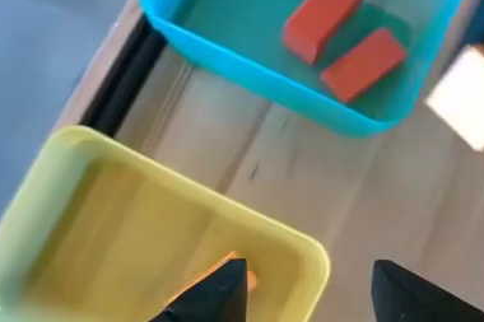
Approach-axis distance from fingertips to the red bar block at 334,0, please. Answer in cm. 23.0 cm
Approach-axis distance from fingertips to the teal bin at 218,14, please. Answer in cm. 25.8 cm
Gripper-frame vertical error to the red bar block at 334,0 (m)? 0.095 m up
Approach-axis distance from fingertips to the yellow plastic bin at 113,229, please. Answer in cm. 18.2 cm
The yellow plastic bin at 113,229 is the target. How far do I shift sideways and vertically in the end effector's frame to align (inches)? 5.2 in left; 2.5 in down
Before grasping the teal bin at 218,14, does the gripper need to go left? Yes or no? yes
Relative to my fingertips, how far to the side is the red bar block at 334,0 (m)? 0.028 m right
